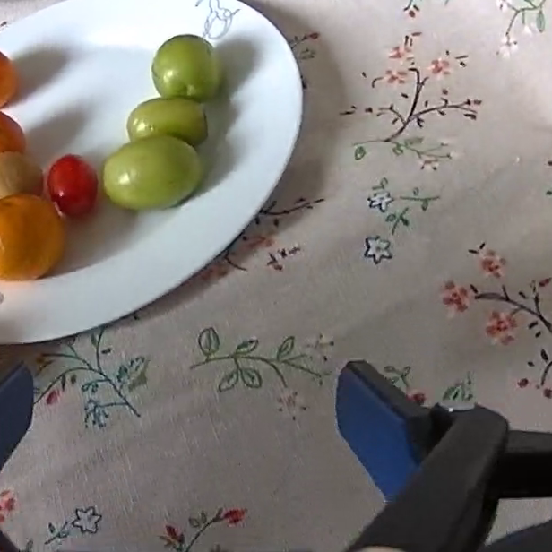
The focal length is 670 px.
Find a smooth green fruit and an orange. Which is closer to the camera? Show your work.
Smooth green fruit: pixel (158, 116), depth ≈ 25.7 cm
Orange: pixel (19, 233), depth ≈ 23.4 cm
Comparison: 23.4 < 25.7
Answer: orange
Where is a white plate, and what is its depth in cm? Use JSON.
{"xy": [83, 56], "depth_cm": 33.1}
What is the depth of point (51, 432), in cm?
21.2
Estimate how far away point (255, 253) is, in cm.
22.9
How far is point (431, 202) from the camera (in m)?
0.22
